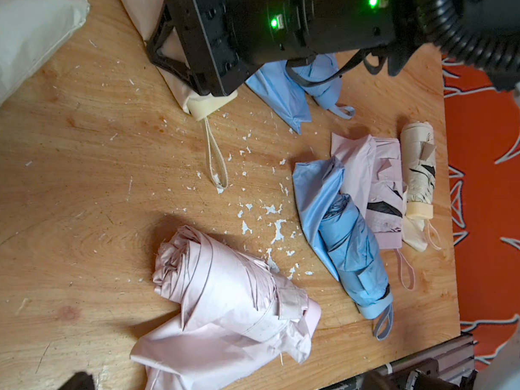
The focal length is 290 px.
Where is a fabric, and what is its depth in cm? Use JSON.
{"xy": [339, 236], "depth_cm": 35.1}
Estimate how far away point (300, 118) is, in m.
0.362
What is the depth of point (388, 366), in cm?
46.3
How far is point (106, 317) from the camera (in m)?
0.234
